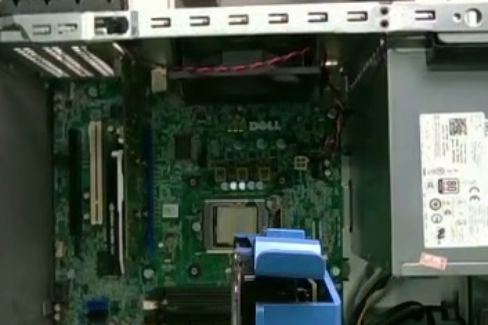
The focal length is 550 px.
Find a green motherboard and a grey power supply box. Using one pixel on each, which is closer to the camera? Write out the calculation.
Green motherboard: at (216, 197), depth ≈ 45.8 cm
Grey power supply box: at (461, 169), depth ≈ 31.5 cm
Compare the depths: 31.5 < 45.8
Closer to the camera: grey power supply box
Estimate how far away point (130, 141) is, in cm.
40.2
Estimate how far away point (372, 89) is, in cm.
36.3
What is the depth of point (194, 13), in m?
0.305
